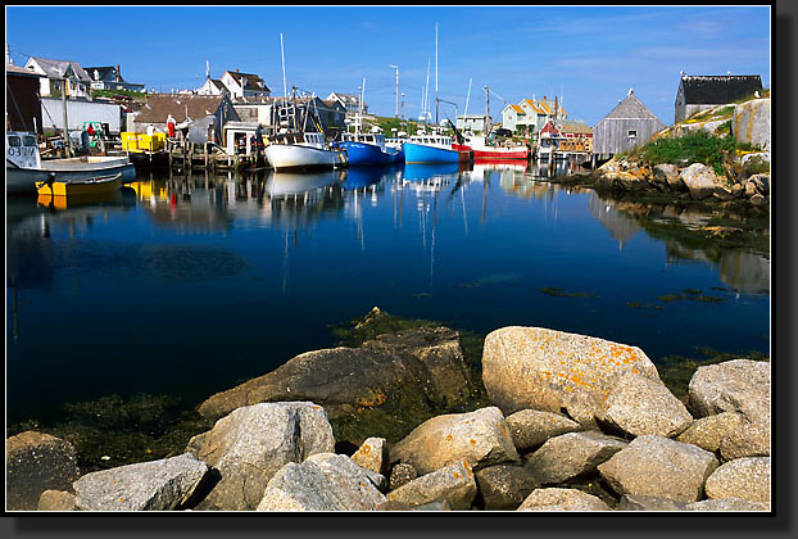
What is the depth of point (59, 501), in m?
5.523
